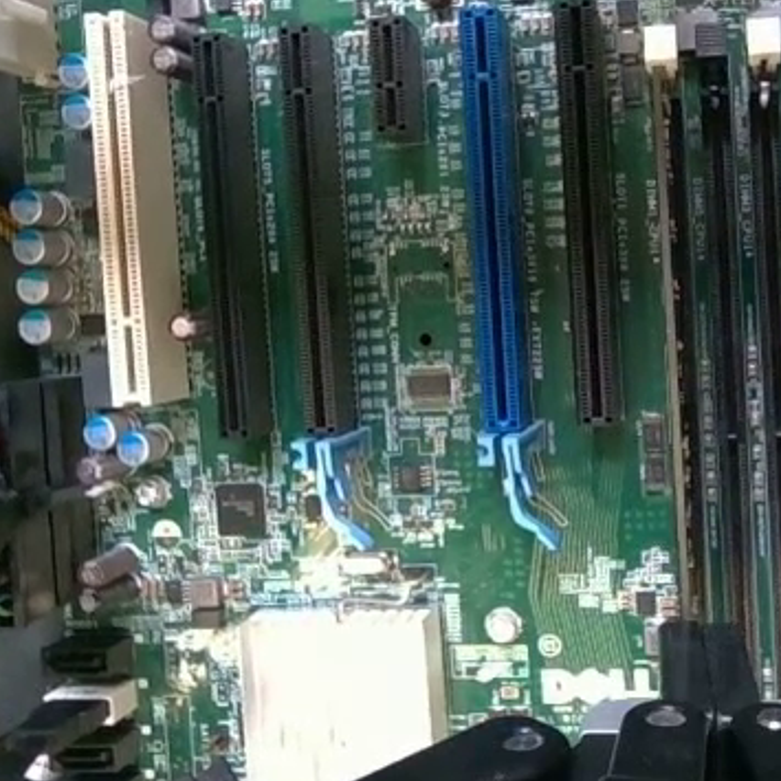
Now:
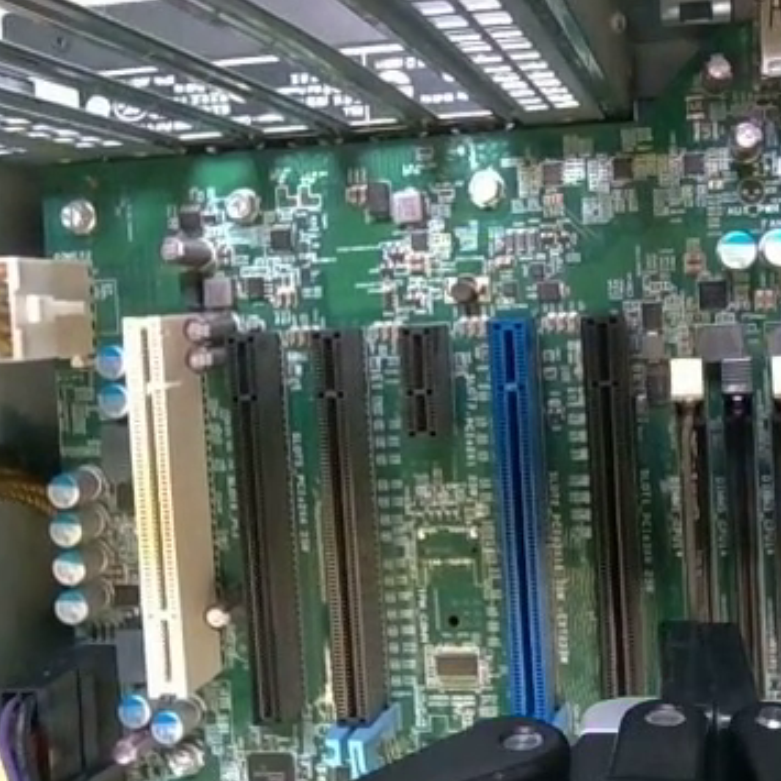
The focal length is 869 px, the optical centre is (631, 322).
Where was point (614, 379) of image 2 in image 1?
[588, 63]
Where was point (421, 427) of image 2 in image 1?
[390, 121]
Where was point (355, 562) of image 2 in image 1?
[323, 273]
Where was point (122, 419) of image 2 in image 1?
[85, 130]
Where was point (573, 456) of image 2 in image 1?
[547, 162]
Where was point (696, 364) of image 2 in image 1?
[669, 30]
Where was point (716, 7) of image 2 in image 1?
out of view
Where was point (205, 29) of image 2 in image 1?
out of view
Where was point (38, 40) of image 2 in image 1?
out of view
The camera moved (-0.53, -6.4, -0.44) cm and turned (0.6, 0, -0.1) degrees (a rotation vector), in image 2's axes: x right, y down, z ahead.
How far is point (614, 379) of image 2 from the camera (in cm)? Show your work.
In image 1: (588, 63)
Lens distortion: small
With the camera's turn undone = (588, 63) rotated by (-0.6, 0, 0.1) degrees = (589, 73)
Parallax in y = 73 − 379 = -306 px
Pixels from centre = 73 − 322 = -249 px
Depth = (focal length × move down − pixels from centre × move ahead) ÷ parallax = (869 × (-6.4) − (-249) × (-0.44)) ÷ (-306) = (-5561.6 − 109.56) ÷ (-306) = -5671.16 ÷ (-306) = 18.5 cm
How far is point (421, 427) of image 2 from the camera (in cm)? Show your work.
In image 1: (390, 121)
Lens distortion: small
With the camera's turn undone = (390, 121) rotated by (-0.6, 0, 0.1) degrees = (391, 130)
Parallax in y = 130 − 427 = -297 px
Pixels from centre = 130 − 322 = -192 px
Depth = (focal length × move down − pixels from centre × move ahead) ÷ parallax = (869 × (-6.4) − (-192) × (-0.44)) ÷ (-297) = (-5561.6 − 84.48) ÷ (-297) = -5646.08 ÷ (-297) = 19.0 cm
